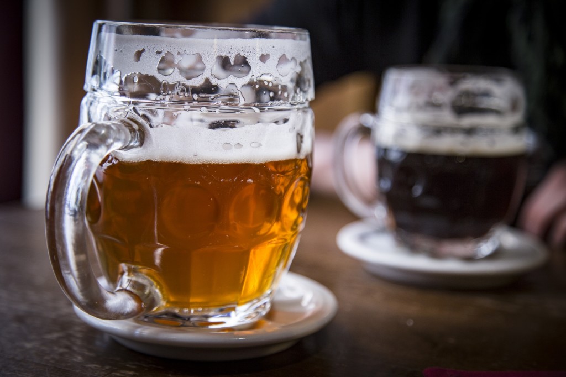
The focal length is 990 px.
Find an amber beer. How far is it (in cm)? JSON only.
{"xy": [199, 228], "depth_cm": 43.3}
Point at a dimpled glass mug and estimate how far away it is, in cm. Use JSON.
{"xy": [184, 172], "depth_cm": 42.5}
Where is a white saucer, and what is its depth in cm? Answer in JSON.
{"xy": [232, 345], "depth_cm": 41.9}
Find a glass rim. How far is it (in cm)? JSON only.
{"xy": [206, 26], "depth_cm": 42.7}
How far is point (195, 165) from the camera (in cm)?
42.5
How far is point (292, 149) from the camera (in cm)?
45.5
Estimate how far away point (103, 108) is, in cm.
43.9
